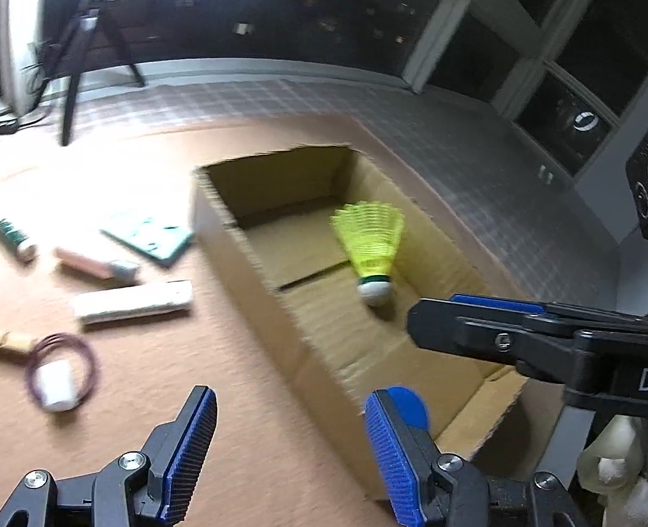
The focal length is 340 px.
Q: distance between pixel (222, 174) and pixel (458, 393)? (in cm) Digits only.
25.6
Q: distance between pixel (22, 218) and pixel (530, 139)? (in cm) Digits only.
159.6
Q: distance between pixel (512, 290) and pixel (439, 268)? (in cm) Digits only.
17.8
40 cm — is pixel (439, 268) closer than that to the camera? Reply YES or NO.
YES
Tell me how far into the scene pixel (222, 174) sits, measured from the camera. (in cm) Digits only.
24.5
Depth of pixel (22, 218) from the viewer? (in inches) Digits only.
8.4
